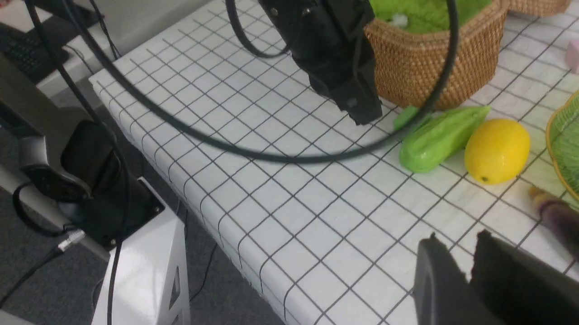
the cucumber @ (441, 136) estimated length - 13 cm.
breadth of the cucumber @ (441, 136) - 5 cm.
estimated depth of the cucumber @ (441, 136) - 51 cm.
